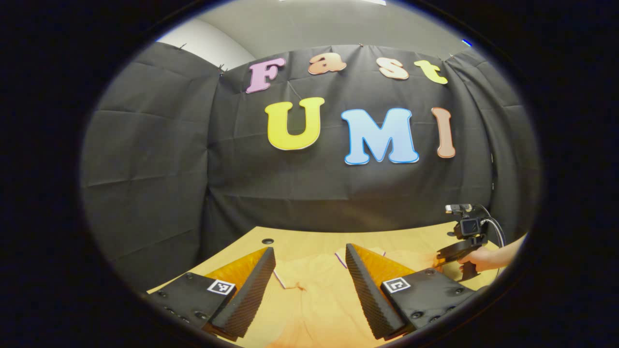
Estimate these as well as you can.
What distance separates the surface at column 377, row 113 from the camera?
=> The camera is 73.7 centimeters from the surface at column 377, row 113.
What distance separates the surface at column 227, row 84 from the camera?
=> The camera is 93.5 centimeters from the surface at column 227, row 84.
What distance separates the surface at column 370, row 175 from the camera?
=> The camera is 75.1 centimeters from the surface at column 370, row 175.
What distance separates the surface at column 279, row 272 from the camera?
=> The camera is 43.1 centimeters from the surface at column 279, row 272.
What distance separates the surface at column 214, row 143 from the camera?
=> The camera is 95.9 centimeters from the surface at column 214, row 143.
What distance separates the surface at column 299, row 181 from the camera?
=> The camera is 83.4 centimeters from the surface at column 299, row 181.
